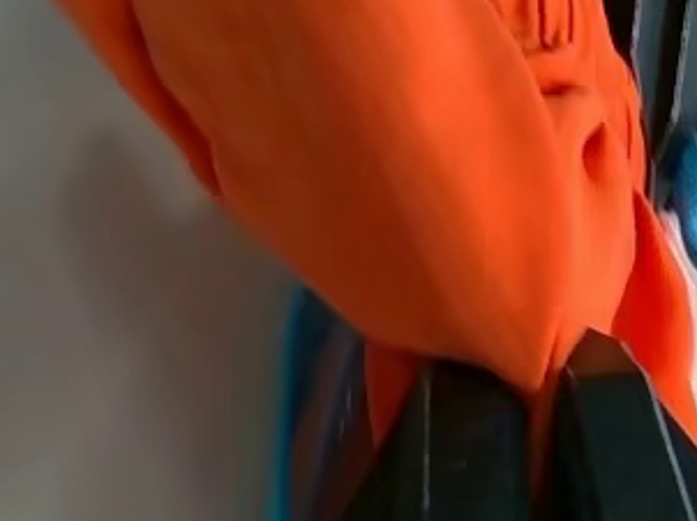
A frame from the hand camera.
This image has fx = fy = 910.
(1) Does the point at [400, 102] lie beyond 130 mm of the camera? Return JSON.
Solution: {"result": false}
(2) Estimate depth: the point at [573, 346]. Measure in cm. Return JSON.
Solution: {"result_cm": 7.6}
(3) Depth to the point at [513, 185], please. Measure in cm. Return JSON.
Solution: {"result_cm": 7.4}
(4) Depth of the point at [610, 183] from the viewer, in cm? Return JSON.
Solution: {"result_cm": 10.4}
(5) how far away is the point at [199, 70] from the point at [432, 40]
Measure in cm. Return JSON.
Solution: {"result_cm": 2.2}
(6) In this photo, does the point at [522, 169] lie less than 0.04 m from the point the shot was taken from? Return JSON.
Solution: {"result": false}
